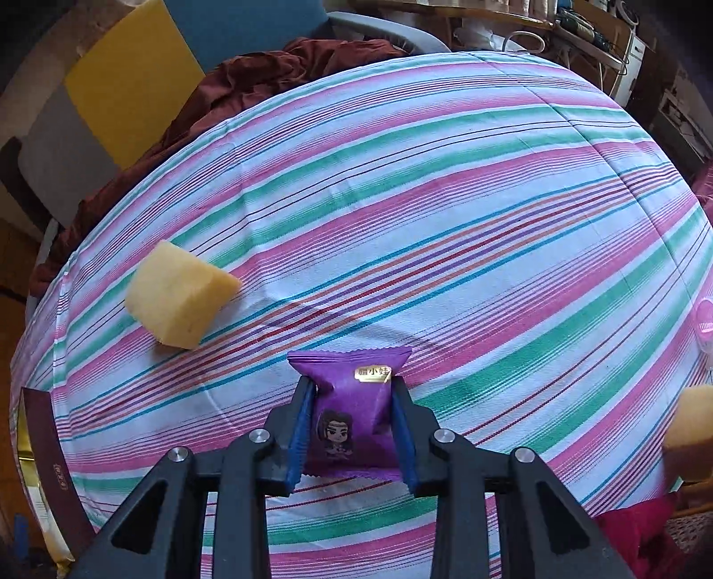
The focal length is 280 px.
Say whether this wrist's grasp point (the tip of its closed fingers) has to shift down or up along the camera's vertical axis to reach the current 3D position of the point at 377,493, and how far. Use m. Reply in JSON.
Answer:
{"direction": "down", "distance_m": 0.054}

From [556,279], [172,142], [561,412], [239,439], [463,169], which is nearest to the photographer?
[239,439]

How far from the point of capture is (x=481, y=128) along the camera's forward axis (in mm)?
172

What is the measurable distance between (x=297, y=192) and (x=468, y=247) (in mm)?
121

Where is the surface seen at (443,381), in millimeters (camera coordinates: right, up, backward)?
(45, -35, -125)

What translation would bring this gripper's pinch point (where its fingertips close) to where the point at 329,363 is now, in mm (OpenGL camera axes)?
(-10, 14, 14)

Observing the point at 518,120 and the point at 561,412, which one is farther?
the point at 518,120

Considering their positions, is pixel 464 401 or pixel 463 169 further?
pixel 463 169

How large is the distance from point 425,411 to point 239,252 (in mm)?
152

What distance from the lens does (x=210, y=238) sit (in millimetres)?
185

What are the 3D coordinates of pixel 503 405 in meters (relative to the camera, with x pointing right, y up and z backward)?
(0.075, -0.047, -0.114)

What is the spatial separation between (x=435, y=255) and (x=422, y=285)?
2.0cm

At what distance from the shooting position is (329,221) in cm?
16.6

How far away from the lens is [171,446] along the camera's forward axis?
0.139 m

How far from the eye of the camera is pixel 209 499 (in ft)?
0.413

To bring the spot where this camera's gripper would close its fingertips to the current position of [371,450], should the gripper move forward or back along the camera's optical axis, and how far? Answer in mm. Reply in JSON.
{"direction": "back", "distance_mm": 33}

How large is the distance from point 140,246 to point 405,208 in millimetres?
242

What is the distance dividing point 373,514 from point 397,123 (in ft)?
0.884

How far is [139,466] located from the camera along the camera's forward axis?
0.137 metres

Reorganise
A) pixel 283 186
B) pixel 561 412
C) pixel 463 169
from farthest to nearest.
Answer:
1. pixel 283 186
2. pixel 463 169
3. pixel 561 412

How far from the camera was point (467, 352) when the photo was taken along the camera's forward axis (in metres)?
0.127

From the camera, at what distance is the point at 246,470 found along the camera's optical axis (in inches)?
2.35

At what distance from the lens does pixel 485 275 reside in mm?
137

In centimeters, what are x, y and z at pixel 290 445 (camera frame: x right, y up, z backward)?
(-1.8, -4.0, -7.4)

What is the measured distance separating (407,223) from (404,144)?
76 millimetres

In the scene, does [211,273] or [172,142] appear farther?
[172,142]

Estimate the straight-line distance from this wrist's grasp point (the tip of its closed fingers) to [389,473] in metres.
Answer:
0.047
